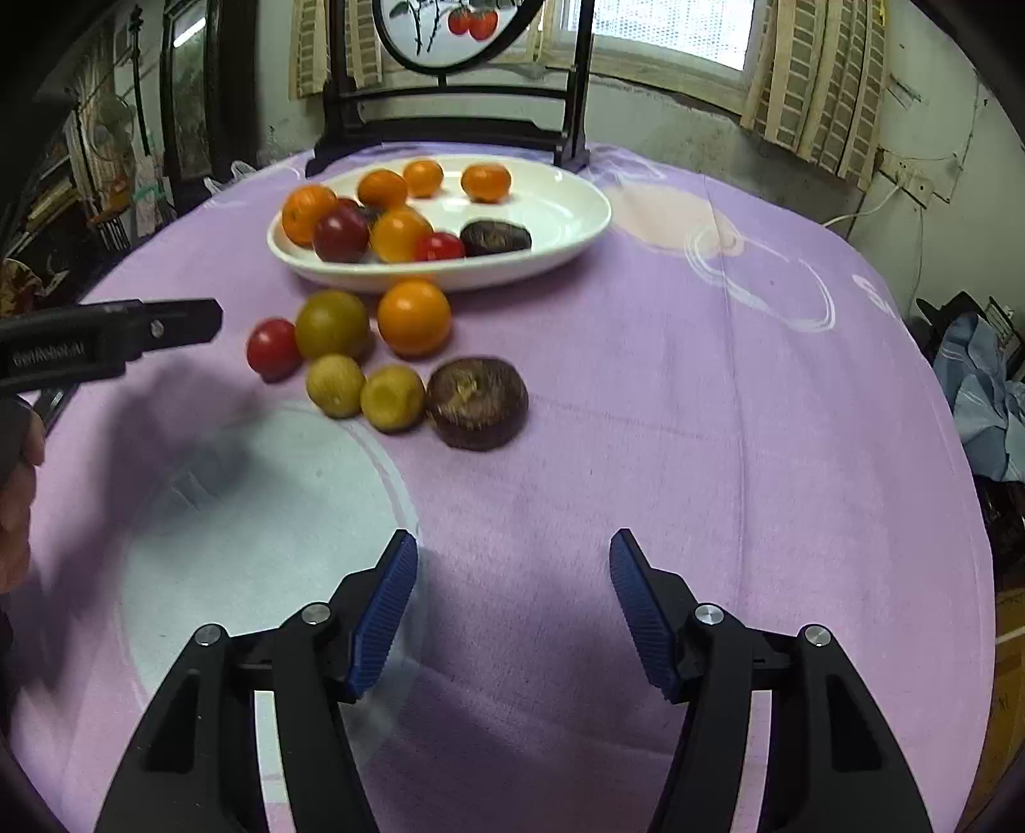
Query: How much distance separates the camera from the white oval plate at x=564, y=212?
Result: 11.1 in
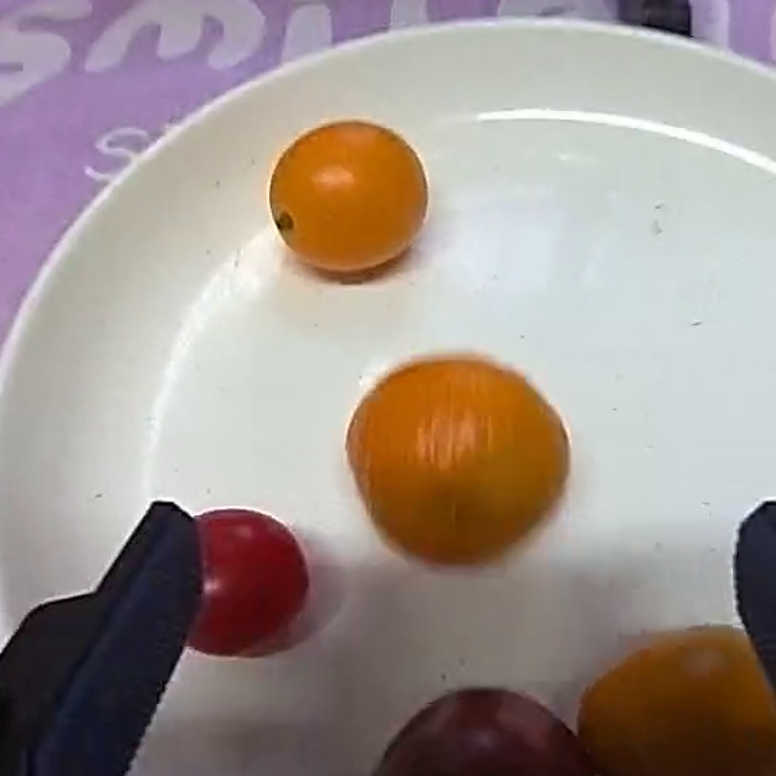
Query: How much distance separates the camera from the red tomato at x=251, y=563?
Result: 6.1 in
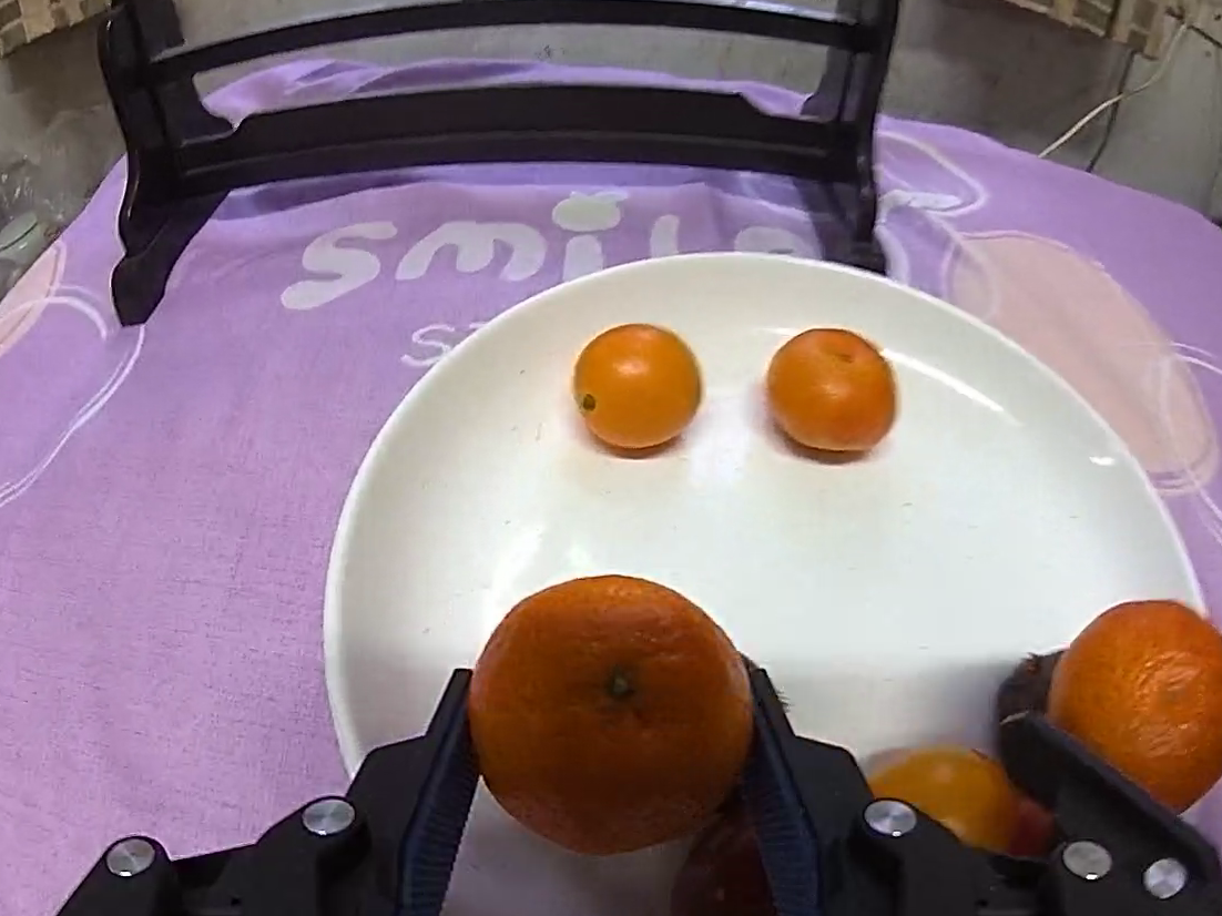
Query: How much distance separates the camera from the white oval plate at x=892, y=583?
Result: 7.5 in
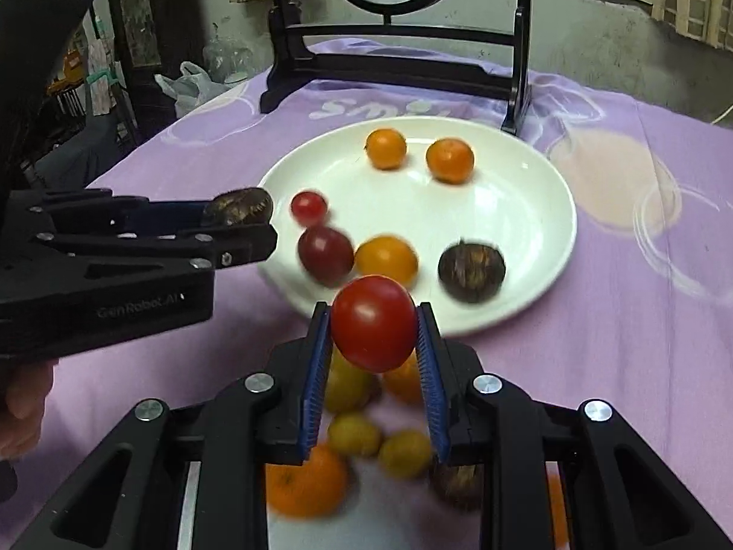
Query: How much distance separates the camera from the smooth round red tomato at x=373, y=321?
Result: 4.2 in
